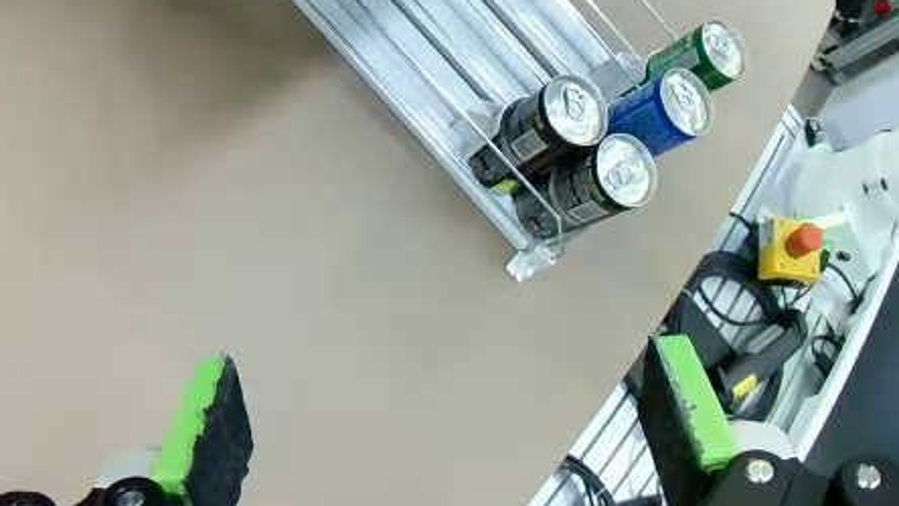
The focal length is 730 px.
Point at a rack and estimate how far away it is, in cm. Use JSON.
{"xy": [458, 19], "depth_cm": 61.5}
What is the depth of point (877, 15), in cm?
218.9
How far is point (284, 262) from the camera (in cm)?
50.6
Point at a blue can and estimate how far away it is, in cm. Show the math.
Location: (665, 112)
Edge pixels: (643, 85), (678, 144)
Apparent size = sqrt((678 - 643)^2 + (144 - 85)^2) = 69 px
Real size: about 5.0 cm
Depth = focal length * real size / apparent size = 730 * 5.0 / 69 = 52.9 cm
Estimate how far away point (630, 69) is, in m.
0.624
